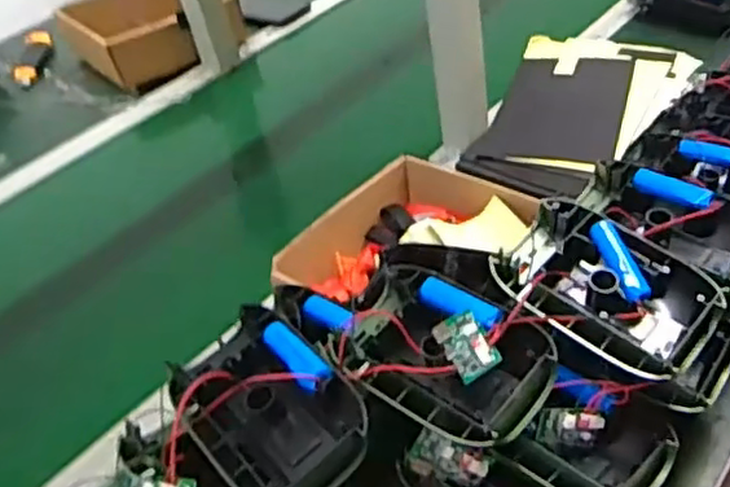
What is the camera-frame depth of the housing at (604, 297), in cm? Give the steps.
Edge pixels: (493, 256), (686, 369)
True span parallel to the image plane ≈ 16.3 cm
Span in the image = sqrt((686 - 493)^2 + (369 - 256)^2) = 224 px
Focal length ≈ 790 px
Distance from the camera = focal length * true span / span in the image = 790 * 16.3 / 224 = 57.5 cm
